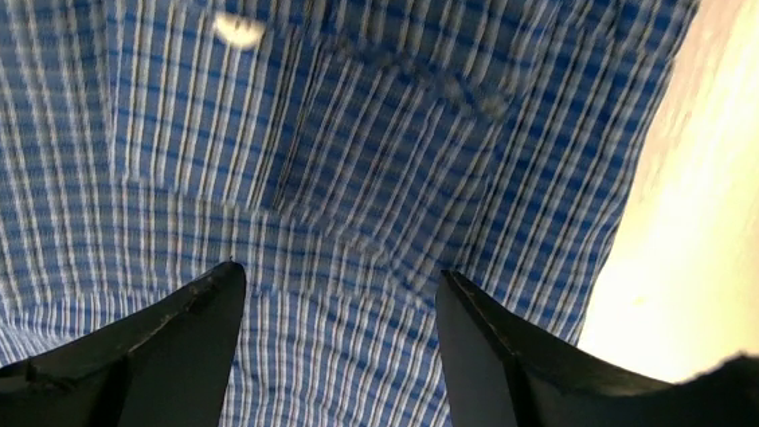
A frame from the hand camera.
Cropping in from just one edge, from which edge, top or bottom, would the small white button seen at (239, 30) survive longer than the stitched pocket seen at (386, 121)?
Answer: bottom
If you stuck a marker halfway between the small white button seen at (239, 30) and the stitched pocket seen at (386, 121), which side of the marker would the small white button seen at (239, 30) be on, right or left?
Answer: left
